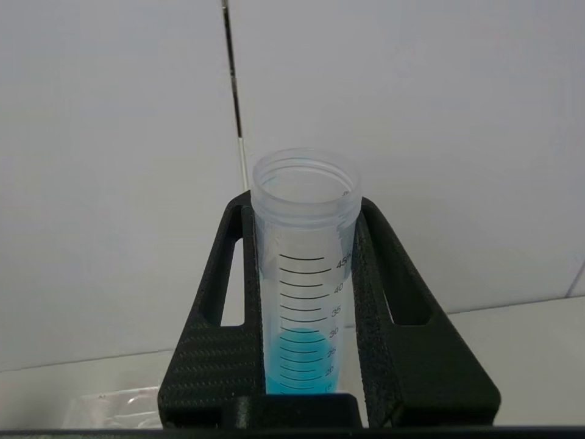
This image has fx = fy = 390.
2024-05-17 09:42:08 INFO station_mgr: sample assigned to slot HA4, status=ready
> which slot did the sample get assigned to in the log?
HA4
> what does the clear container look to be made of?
translucent plastic
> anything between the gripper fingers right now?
a clear tube with blue liquid
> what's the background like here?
plain white wall or panel
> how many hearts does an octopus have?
An octopus has three hearts.
> Which is the more distant of pixel (322,26) and the blue tube at (306,268)?
pixel (322,26)
